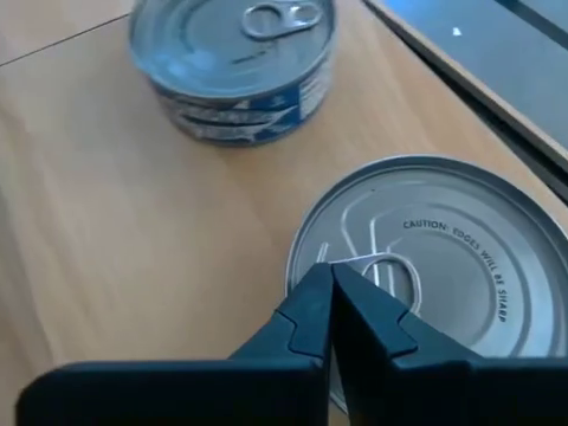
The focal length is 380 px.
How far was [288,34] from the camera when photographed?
151mm

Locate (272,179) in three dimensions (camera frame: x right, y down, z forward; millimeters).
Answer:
(-5, -14, 161)

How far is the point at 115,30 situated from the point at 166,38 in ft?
0.222

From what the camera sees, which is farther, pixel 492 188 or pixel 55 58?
pixel 55 58

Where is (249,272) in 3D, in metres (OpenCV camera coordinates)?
(-0.013, 0.022, 0.145)

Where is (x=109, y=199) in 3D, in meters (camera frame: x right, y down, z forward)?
(-0.072, -0.006, 0.162)

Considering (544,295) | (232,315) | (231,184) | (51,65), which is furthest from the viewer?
(51,65)

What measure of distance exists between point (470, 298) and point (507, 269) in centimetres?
1.5

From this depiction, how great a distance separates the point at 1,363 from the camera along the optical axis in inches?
7.08

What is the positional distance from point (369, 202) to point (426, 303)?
0.120ft

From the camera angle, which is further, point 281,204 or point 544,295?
point 281,204

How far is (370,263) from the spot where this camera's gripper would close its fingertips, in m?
0.019

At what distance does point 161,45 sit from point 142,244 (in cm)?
7.9

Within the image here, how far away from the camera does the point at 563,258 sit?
0.380 feet

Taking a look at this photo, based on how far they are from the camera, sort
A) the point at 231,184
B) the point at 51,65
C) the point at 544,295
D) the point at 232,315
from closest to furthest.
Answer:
the point at 544,295 → the point at 232,315 → the point at 231,184 → the point at 51,65

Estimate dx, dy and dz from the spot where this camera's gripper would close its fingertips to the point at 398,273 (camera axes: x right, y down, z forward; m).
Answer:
(0.022, 0.001, 0.012)

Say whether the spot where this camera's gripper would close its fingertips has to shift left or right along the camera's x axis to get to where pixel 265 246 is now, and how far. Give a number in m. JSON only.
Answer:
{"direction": "left", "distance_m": 0.021}

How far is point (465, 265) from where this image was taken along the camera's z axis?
11.9cm

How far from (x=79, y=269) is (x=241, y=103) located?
8.9 cm

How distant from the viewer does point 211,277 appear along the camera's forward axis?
0.477 ft

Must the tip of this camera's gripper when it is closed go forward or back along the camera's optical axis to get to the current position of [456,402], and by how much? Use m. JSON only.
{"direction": "back", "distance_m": 0.070}

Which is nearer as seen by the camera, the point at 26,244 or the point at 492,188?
the point at 492,188

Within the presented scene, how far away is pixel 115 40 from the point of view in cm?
19.9

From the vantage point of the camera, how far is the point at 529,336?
10.9 cm

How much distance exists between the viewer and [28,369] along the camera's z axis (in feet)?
0.584

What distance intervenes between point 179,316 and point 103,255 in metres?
0.040

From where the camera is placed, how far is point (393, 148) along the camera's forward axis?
0.163m
